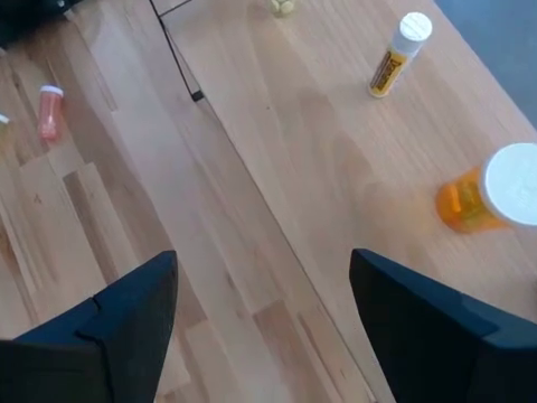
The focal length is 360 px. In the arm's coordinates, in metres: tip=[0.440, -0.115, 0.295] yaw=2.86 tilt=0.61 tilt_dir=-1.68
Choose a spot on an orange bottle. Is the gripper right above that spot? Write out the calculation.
Orange bottle: pixel (502, 191)
Spot straight below the gripper: (275, 284)
Gap right in the image ≈ 0.123 m
Gap up in the image ≈ 0.043 m
Image right, in the arm's axes = (cos(yaw), sin(yaw)) = (cos(2.86), sin(2.86)) = (-0.961, 0.278)
Image up, in the arm's axes = (-sin(yaw), cos(yaw)) = (-0.278, -0.961)
Move = gap right * image right + gap up * image up = 0.123 * (-0.961, 0.278) + 0.043 * (-0.278, -0.961) = (-0.130, -0.007) m
Goal = tip + move = (0.440, -0.115) + (-0.130, -0.007) = (0.310, -0.122) m
Distance to move = sqrt((-0.130)^2 + (-0.007)^2) = 0.130 m
Lined up (within 0.02 m)? 0.130 >= 0.02, so no
